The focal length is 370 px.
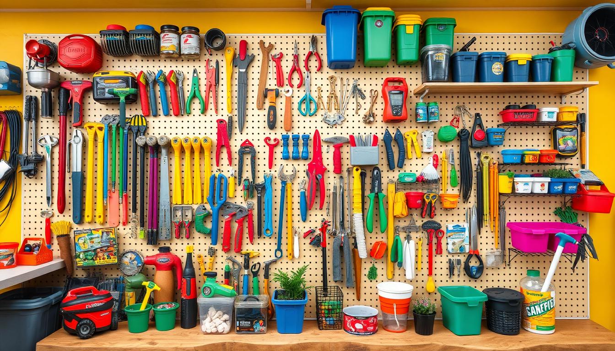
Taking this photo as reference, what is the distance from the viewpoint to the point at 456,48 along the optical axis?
7.59 feet

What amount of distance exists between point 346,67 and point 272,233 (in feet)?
3.63

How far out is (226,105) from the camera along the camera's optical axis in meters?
2.29

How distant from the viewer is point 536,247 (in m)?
2.14

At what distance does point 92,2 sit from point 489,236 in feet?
9.11

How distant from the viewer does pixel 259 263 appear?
228cm

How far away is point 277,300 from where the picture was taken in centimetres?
205

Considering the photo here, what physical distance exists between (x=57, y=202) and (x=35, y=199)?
0.15 metres

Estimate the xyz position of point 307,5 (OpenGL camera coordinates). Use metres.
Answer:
(0.00, 1.02, -2.22)

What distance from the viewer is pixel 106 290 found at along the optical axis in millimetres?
2193

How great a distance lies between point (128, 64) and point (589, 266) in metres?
3.11

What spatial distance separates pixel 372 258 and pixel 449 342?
61 centimetres

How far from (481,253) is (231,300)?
1.53 meters

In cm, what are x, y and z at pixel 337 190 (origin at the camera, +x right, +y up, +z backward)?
(18, -9, -228)

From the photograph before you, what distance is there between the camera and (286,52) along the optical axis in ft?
7.54

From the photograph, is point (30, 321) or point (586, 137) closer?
point (30, 321)

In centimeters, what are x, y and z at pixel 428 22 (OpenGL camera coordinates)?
(70, 89, -217)

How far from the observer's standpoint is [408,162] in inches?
91.0

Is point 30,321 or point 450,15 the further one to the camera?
point 450,15

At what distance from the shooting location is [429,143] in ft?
7.48
